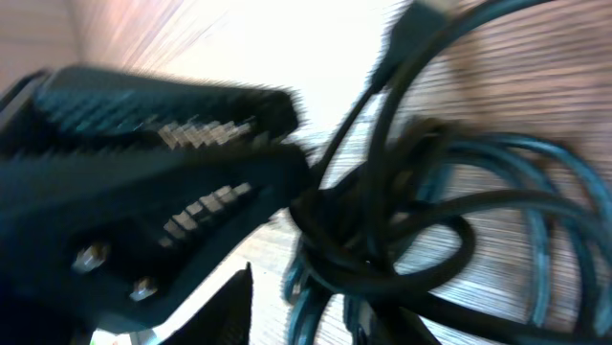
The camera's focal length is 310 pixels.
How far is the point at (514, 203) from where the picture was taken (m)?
0.114 m.
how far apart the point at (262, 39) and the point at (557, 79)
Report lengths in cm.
18.4 cm.
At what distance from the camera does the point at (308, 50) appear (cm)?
20.2 cm.
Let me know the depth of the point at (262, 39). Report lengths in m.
0.233 m.
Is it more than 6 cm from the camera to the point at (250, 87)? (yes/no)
Yes.
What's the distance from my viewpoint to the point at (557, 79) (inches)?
4.5 in.
